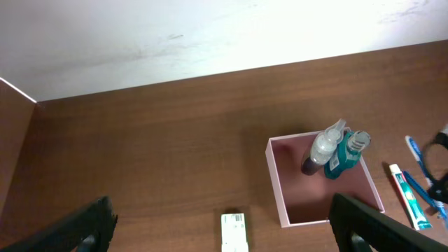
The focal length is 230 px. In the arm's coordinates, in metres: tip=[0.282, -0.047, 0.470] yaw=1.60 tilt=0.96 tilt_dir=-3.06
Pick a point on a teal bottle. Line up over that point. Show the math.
Teal bottle: pixel (344, 159)
Where the gripper would land: (238, 241)
Error right in the picture: about 0.221 m
Error up in the picture: about 0.147 m
Picture right, in the arm's axes = (cos(yaw), sin(yaw)) = (cos(1.60), sin(1.60)) = (-0.029, 1.000)
Picture up, in the arm's axes = (-sin(yaw), cos(yaw)) = (-1.000, -0.029)
Move = error right * picture right + error up * picture up = 0.221 * (-0.029, 1.000) + 0.147 * (-1.000, -0.029) = (-0.153, 0.217) m
Goal = tip + move = (0.282, -0.047) + (-0.153, 0.217) = (0.129, 0.170) m
Distance to move = sqrt((-0.153)^2 + 0.217^2) = 0.266 m
Lined up before moving (within 0.02 m)? 0.266 >= 0.02, so no
